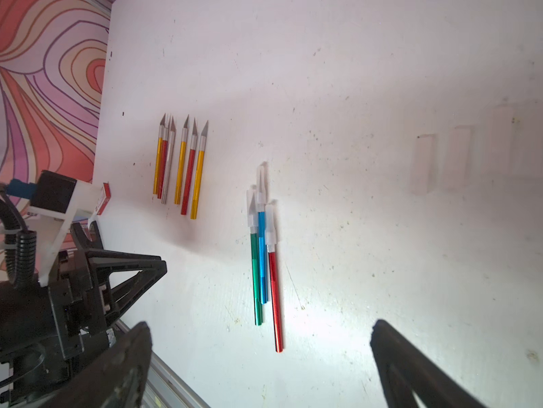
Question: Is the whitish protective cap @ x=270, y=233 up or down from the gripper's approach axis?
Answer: Down

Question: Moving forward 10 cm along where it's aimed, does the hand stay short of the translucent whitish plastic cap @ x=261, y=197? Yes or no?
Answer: Yes

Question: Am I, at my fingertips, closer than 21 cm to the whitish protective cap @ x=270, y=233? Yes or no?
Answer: Yes

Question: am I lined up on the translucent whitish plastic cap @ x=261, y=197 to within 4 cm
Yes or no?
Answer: Yes

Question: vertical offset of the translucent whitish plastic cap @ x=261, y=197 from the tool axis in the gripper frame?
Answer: Down by 2.3 cm

